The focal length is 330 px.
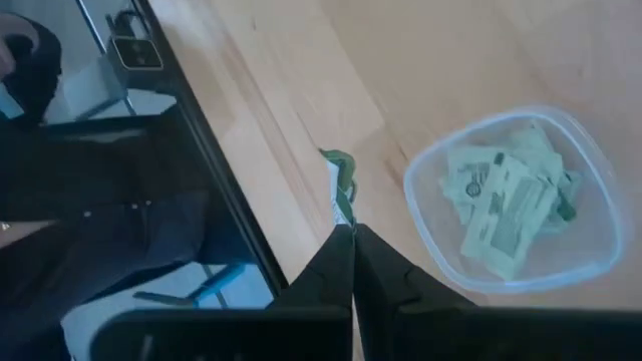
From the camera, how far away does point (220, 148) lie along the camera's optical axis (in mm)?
364

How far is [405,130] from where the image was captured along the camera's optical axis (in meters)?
0.23

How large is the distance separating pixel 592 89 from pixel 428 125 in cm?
8.5

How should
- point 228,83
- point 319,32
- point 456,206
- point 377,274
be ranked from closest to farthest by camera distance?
point 377,274, point 456,206, point 319,32, point 228,83

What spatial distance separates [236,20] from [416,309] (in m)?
0.32

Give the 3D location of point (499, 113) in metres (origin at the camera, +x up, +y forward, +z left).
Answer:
(0.039, 0.191, -0.105)

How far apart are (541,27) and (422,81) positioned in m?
0.07

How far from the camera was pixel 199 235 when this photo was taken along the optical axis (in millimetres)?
743

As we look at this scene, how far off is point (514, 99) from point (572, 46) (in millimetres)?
35

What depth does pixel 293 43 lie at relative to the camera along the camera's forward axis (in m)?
0.27

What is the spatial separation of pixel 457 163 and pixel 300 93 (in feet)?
0.47

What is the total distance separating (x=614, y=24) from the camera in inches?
6.03

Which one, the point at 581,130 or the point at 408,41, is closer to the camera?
the point at 581,130

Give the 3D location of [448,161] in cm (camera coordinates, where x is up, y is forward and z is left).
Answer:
(1.2, 21.4, -8.4)

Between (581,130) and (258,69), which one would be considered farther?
(258,69)

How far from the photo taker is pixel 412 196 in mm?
233

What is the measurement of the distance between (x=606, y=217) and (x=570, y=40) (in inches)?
3.70

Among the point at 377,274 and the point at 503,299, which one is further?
the point at 503,299

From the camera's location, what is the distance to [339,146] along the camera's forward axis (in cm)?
26.6

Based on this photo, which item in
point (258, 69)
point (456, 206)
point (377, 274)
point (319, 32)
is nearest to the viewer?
point (377, 274)

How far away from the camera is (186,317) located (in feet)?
0.11

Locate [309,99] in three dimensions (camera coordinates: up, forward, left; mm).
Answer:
(67, 274, 9)

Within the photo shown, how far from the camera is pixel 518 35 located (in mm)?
177
